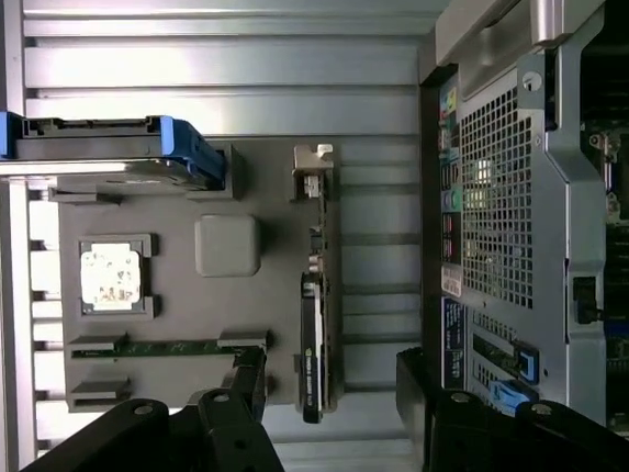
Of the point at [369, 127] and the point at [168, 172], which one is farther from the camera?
The point at [369, 127].

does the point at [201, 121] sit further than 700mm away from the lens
No.

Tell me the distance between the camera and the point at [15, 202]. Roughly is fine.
Approximately 332mm.

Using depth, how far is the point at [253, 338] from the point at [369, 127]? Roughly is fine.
Approximately 186mm.

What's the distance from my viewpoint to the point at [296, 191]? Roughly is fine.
Approximately 302mm.

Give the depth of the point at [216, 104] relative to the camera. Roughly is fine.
Approximately 338mm.

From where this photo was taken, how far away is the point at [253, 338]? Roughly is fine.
Approximately 318mm.

